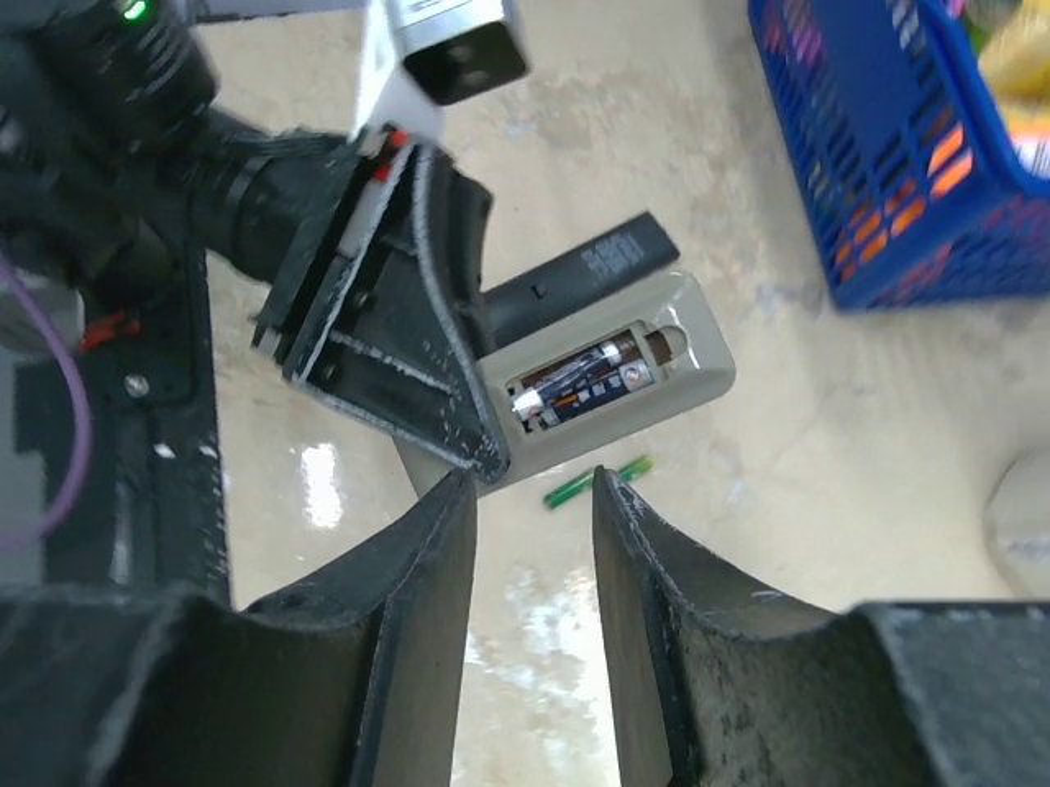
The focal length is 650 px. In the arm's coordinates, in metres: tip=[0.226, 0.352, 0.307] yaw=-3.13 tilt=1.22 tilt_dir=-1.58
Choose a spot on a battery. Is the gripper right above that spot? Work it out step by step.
Battery: at (632, 376)
Spot straight below the gripper: (511, 581)
Offset right in the picture ≈ 0.037 m
Offset up in the picture ≈ 0.052 m
Picture right, in the arm's axes = (cos(yaw), sin(yaw)) = (cos(-3.13), sin(-3.13)) = (-1.000, -0.012)
Picture up, in the arm's axes = (-sin(yaw), cos(yaw)) = (0.012, -1.000)
Move = offset right × picture right + offset up × picture up = 0.037 × (-1.000, -0.012) + 0.052 × (0.012, -1.000) = (-0.036, -0.052) m
New position = tip + move = (0.226, 0.352) + (-0.036, -0.052) = (0.190, 0.300) m
Length of the move = √((-0.036)² + (-0.052)²) = 0.063 m
Lined up (within 0.02 m)? 0.063 ≥ 0.02, so no
